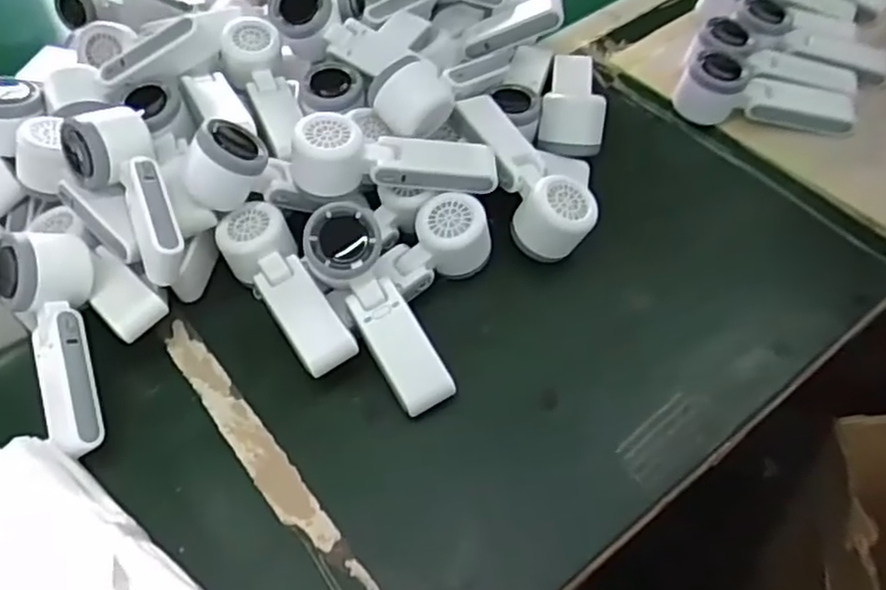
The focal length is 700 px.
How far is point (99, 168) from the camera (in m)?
0.526
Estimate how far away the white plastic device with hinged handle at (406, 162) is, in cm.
58.0
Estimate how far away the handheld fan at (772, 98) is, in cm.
69.0
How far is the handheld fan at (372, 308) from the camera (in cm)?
53.5
